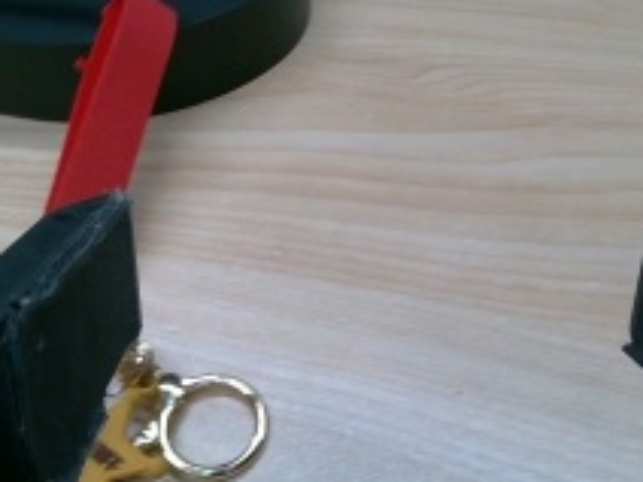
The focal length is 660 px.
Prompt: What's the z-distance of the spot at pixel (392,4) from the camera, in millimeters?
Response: Approximately 273 millimeters.

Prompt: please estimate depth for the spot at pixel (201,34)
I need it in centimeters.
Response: Approximately 20.8 centimeters.

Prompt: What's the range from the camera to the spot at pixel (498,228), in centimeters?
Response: Approximately 18.2 centimeters.

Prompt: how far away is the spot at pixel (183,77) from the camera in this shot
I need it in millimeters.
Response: Approximately 216 millimeters.

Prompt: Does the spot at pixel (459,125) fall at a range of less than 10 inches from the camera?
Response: Yes.

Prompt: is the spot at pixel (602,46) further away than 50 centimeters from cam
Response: No.

